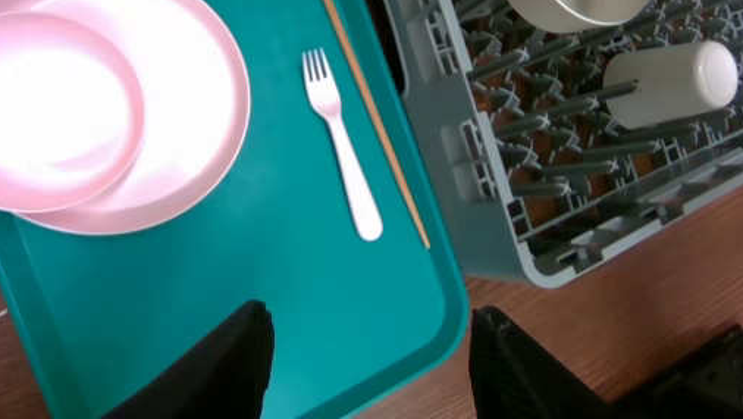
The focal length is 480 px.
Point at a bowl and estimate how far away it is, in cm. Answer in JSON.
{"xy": [27, 112], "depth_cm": 31.1}
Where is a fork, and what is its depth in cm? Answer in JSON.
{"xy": [317, 72], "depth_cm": 38.7}
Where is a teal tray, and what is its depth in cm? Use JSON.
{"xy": [115, 299], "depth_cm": 32.8}
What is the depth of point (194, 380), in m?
0.063
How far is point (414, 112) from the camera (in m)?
0.393
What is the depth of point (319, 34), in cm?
39.4
